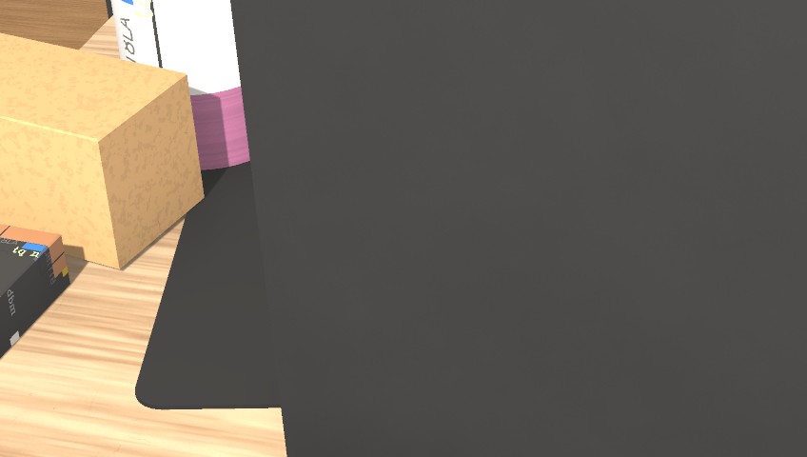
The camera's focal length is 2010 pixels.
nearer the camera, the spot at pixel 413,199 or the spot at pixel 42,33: the spot at pixel 413,199
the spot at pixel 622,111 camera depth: 61.4 cm
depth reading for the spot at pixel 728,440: 66.5 cm
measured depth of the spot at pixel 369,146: 65.8 cm
